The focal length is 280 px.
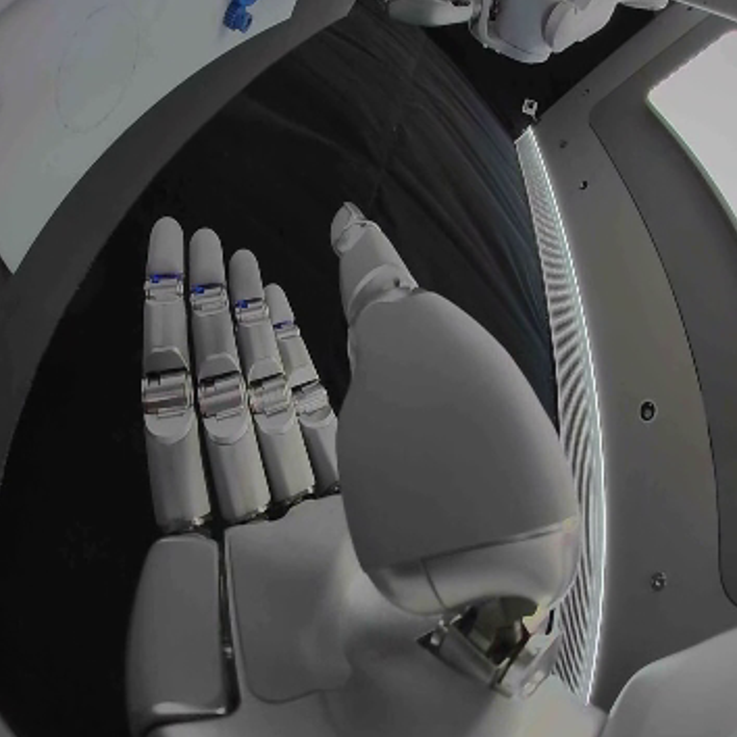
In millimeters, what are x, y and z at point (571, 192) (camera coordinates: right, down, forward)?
(1537, -1011, 1611)

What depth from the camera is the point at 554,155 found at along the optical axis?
73.29 inches

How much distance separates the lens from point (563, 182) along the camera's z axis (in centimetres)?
171.2

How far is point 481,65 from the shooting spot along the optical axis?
1940 mm

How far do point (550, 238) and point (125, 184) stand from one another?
2.193 m

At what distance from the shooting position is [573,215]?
5.094 feet

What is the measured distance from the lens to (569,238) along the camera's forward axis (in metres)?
1.549

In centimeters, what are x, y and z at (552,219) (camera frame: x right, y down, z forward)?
(136.0, -83.8, 167.9)

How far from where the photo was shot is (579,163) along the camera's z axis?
1.588 m

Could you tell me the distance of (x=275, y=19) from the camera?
218mm

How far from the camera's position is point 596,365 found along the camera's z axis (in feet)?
3.913

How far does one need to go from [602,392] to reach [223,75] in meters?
1.662

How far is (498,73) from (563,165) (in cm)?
106.0

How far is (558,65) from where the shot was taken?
1.696 meters

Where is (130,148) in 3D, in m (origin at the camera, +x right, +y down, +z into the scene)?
(-0.199, -0.139, 0.152)

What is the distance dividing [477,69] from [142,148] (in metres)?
3.090
